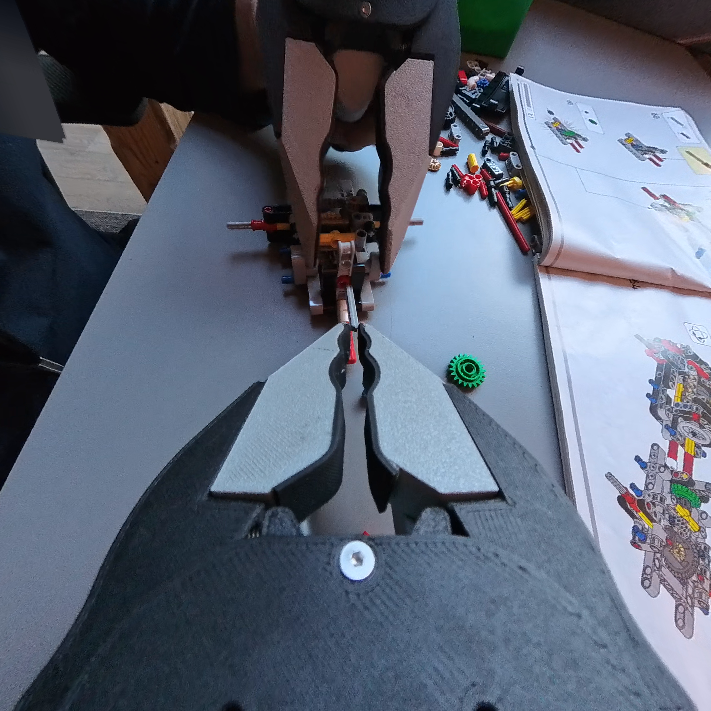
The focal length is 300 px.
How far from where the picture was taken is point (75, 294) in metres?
0.24

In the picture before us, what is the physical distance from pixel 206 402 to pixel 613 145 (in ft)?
1.38

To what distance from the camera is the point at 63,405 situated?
15.7 centimetres

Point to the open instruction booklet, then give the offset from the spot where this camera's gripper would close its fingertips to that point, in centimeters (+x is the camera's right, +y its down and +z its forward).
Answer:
(624,215), offset (21.1, -9.6, 8.1)

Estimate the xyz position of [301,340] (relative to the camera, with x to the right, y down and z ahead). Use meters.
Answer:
(-0.033, -0.009, 0.184)

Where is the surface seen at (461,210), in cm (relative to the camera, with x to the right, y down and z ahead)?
(8.6, -11.7, 24.2)

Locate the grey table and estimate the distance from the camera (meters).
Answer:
(153, 346), 0.175 meters

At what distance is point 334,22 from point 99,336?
204mm

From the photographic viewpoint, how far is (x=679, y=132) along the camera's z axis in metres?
0.30

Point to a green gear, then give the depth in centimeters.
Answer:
[466,371], 17.9 centimeters

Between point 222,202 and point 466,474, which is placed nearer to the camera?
point 466,474

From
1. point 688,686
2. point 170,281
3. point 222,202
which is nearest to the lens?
point 688,686

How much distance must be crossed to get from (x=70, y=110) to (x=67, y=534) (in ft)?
1.28

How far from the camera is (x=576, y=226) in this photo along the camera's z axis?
21.2 cm

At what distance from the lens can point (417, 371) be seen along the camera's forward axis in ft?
0.33

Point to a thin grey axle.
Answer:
[350,304]

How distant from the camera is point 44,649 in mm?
118

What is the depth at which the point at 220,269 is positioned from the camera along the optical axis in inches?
7.95

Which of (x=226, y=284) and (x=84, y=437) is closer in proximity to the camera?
(x=84, y=437)

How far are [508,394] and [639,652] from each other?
14.4cm

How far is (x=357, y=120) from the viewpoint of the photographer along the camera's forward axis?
190 millimetres
